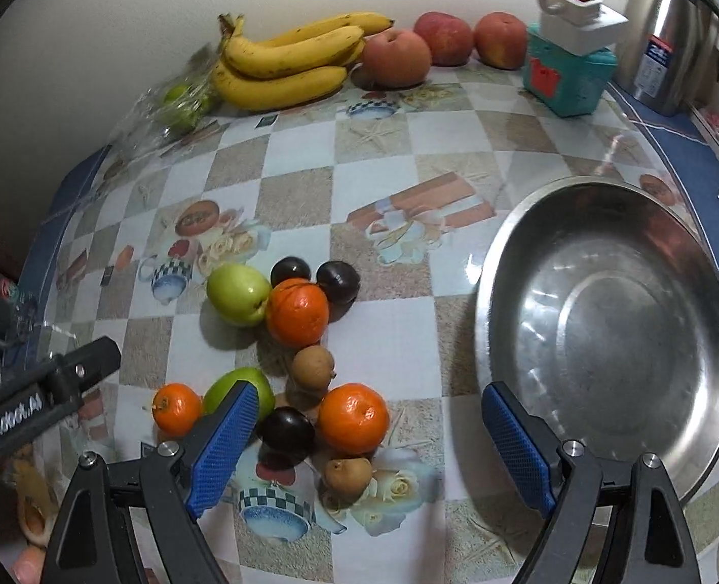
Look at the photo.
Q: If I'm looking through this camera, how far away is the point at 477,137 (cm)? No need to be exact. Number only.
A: 23
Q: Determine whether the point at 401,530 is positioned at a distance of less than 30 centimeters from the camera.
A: Yes.
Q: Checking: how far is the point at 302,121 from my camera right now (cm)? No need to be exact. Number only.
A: 27
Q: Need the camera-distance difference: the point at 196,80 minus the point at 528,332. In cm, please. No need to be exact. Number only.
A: 16
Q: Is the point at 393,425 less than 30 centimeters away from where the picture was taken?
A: Yes.
